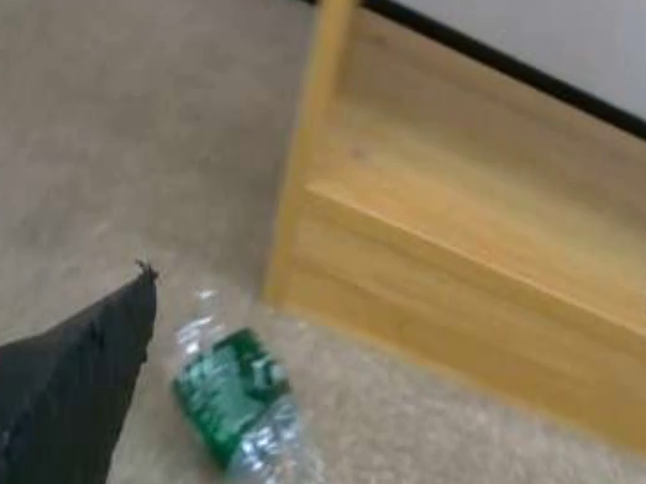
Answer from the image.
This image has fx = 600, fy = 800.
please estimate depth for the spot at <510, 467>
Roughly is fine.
44 cm
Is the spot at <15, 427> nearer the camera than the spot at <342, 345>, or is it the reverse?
the spot at <15, 427>
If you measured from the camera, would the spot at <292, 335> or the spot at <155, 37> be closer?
the spot at <292, 335>
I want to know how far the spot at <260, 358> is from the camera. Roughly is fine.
38 cm
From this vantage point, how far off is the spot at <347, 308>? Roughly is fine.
48 cm
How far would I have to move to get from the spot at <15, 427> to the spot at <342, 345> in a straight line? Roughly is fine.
41 cm
